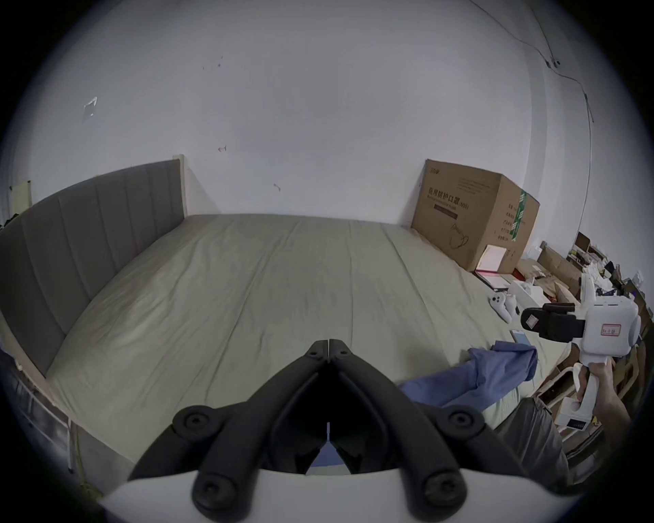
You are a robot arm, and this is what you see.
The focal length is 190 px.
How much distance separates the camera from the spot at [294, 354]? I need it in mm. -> 339
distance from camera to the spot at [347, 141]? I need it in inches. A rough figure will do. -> 38
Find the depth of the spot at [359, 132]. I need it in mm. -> 941
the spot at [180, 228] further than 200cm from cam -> No.
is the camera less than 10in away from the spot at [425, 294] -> No.
